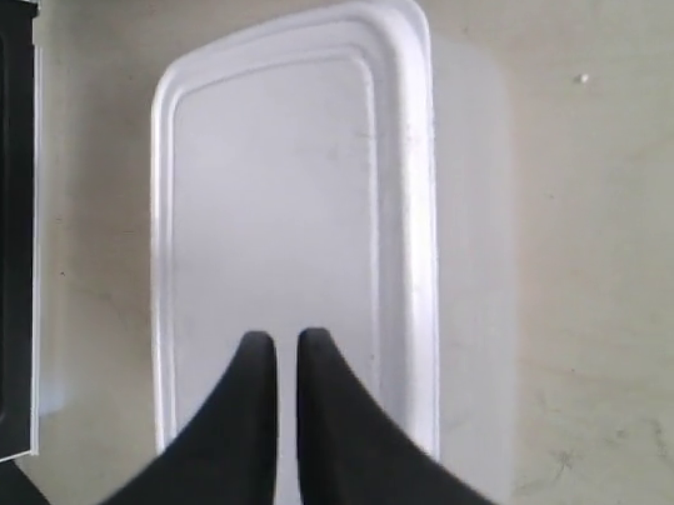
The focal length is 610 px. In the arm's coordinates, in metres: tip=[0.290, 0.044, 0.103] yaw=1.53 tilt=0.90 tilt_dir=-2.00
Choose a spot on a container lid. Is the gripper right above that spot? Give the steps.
Container lid: pixel (270, 186)
Going straight down, the gripper lands at: (555, 303)
Error right in the image ≈ -0.069 m
Error up in the image ≈ 0.035 m
Image right, in the arm's axes = (cos(yaw), sin(yaw)) = (cos(1.53), sin(1.53)) = (0.041, 0.999)
Image up, in the arm's axes = (-sin(yaw), cos(yaw)) = (-0.999, 0.041)
Move = error right × image right + error up × image up = -0.069 × (0.041, 0.999) + 0.035 × (-0.999, 0.041) = (-0.038, -0.067) m
Goal = tip + move = (0.290, 0.044) + (-0.038, -0.067) = (0.252, -0.023) m
Length of the move = √((-0.038)² + (-0.067)²) = 0.077 m
Lined up (within 0.02 m)? 0.077 ≥ 0.02, so no
